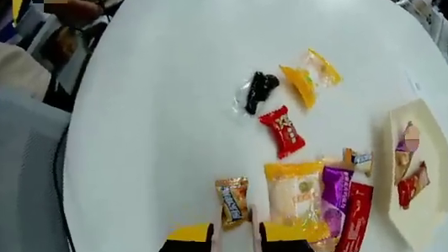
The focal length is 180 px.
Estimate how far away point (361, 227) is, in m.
0.13
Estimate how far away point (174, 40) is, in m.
0.20
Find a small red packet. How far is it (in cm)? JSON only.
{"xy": [283, 130], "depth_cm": 15.4}
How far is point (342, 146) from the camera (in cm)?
16.3
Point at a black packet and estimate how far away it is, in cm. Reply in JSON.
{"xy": [258, 90], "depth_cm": 17.1}
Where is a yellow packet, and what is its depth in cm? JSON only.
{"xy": [296, 189], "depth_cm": 13.5}
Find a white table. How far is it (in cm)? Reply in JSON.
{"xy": [158, 83], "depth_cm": 18.2}
